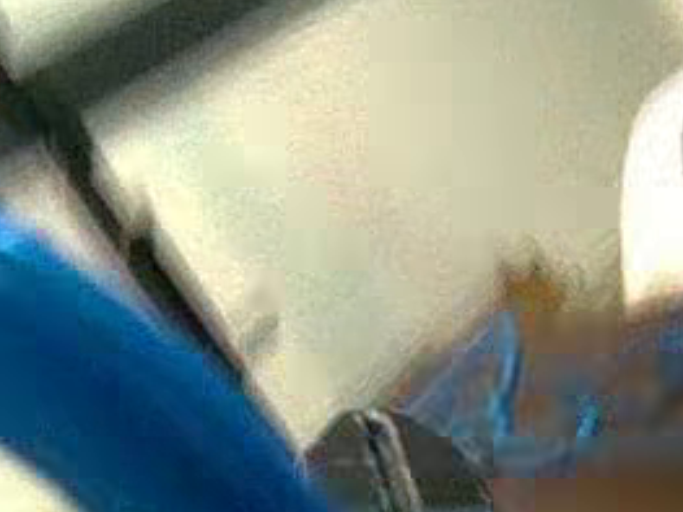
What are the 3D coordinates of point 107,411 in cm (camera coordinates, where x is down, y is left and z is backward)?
(0.7, 1.0, -4.5)

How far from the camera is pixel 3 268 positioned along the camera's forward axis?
0.144ft

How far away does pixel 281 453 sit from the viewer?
51mm

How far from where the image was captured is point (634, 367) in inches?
22.50

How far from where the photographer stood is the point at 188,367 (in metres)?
0.048

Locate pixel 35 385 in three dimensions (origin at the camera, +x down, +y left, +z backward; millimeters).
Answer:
(5, 13, -43)

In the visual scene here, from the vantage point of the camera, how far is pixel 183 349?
0.049 m

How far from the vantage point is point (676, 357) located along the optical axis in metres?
0.554

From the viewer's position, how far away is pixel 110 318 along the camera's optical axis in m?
0.046

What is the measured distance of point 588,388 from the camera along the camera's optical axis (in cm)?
57.4

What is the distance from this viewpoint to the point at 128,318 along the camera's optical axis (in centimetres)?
4.7
